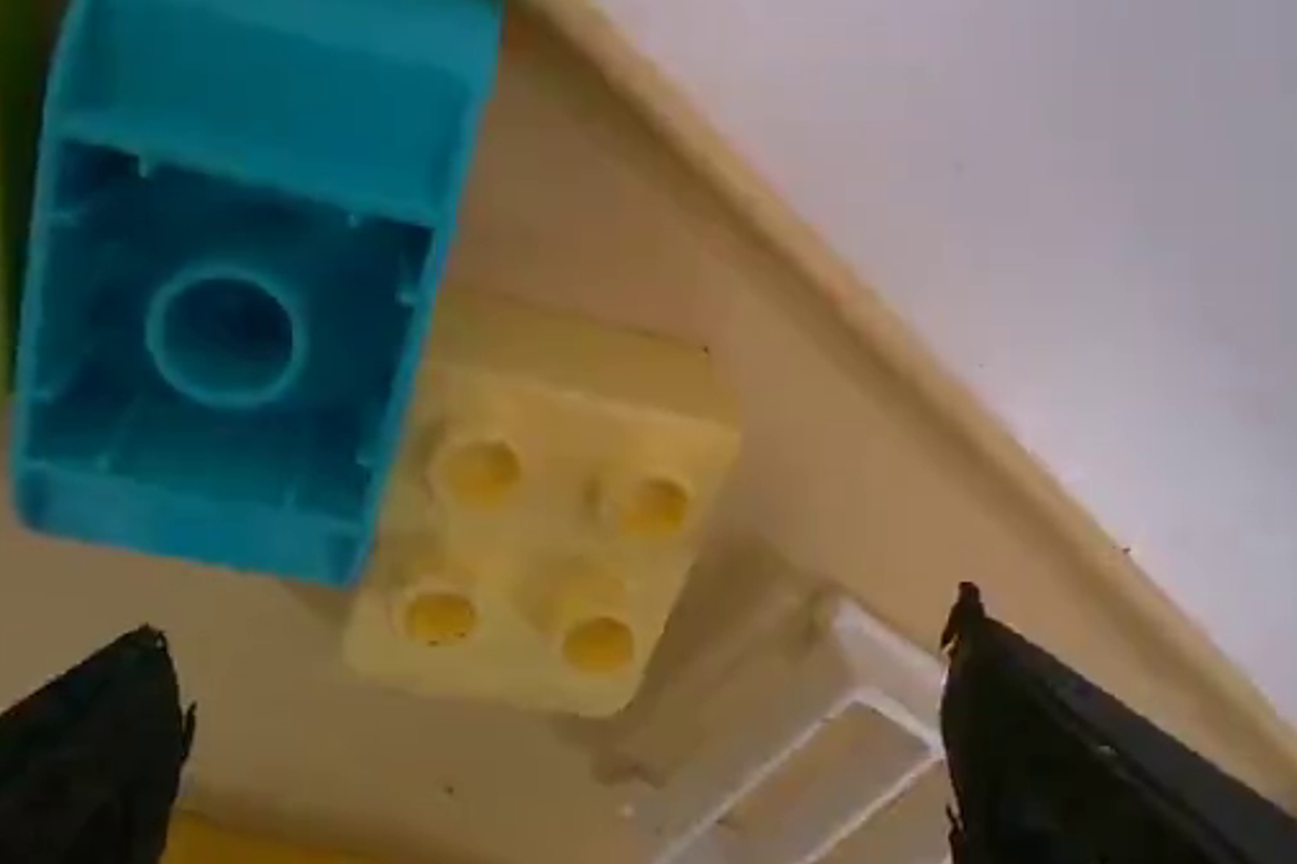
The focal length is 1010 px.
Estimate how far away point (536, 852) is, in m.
0.144
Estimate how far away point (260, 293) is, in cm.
8.6
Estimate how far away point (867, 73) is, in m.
0.104
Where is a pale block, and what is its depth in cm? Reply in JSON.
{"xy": [552, 508], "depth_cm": 9.5}
